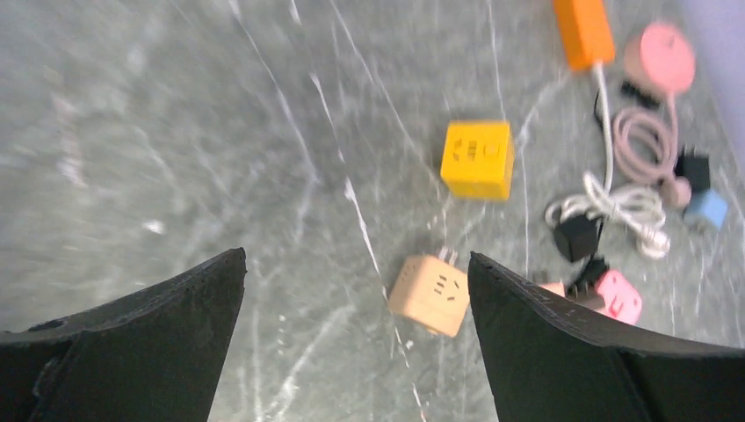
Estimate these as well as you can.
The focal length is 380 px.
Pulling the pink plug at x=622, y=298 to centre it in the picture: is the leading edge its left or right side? left
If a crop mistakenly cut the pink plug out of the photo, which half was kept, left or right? left
